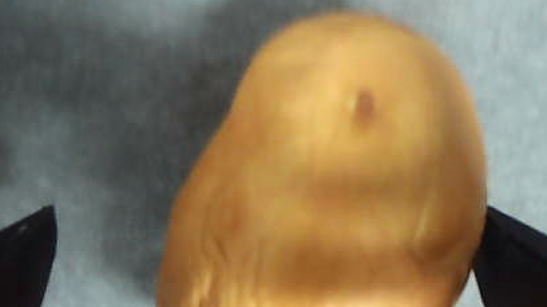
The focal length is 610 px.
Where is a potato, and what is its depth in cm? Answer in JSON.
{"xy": [328, 215], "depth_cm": 10.3}
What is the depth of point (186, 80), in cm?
15.2
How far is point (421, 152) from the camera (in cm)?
10.4
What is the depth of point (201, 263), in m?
0.111
